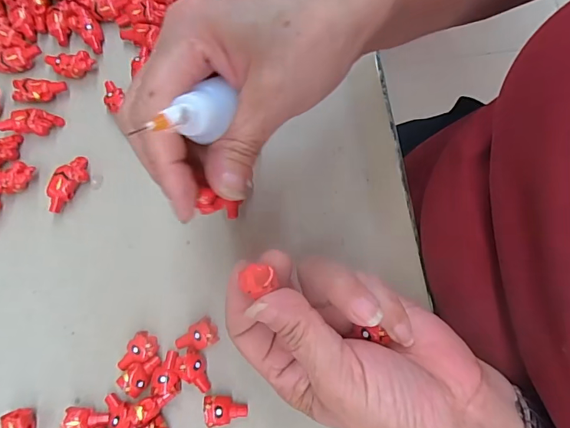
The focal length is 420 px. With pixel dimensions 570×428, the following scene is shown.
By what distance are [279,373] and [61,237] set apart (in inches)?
7.21

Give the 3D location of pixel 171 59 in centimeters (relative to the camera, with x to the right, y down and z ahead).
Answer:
(-4.5, -6.1, 16.4)

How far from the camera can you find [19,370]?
26.6 cm

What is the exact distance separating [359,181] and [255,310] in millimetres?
151

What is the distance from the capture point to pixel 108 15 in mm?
325

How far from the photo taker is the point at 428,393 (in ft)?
0.602

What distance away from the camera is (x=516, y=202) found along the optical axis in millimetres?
208

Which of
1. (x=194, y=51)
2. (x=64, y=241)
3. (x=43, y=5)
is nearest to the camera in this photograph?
(x=194, y=51)

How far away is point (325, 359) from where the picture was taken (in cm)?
18.4

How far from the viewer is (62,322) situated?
0.273 m

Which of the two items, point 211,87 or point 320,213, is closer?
point 211,87

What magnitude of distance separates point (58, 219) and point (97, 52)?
0.132 metres

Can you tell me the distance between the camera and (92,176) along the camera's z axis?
296 millimetres

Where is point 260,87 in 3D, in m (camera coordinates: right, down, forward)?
(-0.010, -0.052, 0.172)

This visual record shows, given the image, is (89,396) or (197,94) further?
(89,396)

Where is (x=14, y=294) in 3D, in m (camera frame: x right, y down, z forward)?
(-0.181, 0.054, 0.279)

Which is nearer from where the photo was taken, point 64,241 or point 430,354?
point 430,354

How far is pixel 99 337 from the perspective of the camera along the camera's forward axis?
0.267m

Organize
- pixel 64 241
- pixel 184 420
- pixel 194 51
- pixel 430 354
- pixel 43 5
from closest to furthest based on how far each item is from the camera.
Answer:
pixel 194 51 → pixel 430 354 → pixel 184 420 → pixel 64 241 → pixel 43 5

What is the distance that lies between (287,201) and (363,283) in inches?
4.27

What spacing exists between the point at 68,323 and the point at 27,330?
0.027 meters

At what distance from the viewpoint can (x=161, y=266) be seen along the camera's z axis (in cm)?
27.2

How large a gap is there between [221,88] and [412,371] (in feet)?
0.488
